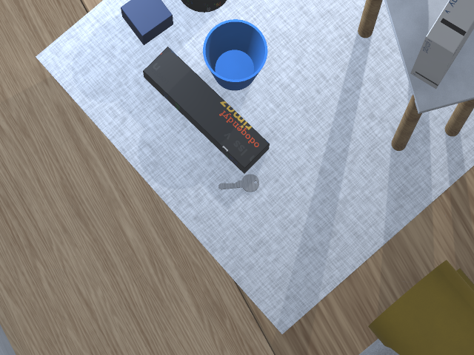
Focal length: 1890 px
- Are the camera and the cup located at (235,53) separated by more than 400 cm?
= no
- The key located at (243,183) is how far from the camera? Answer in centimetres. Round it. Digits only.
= 242
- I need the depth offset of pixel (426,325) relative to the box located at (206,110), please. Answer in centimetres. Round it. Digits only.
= -79
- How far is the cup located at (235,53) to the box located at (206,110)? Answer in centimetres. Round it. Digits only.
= 10
